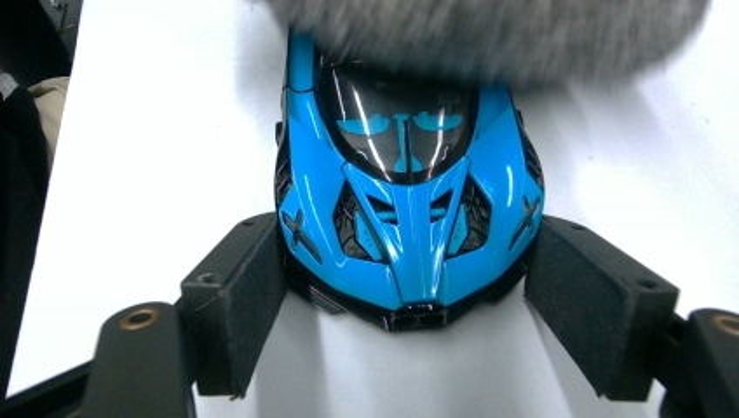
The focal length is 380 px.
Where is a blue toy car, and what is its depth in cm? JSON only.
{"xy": [408, 178], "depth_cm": 8.3}
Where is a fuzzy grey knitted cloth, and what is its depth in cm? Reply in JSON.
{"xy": [525, 42], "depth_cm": 9.2}
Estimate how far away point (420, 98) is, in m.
0.09
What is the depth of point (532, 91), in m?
0.14
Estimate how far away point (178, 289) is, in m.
0.10
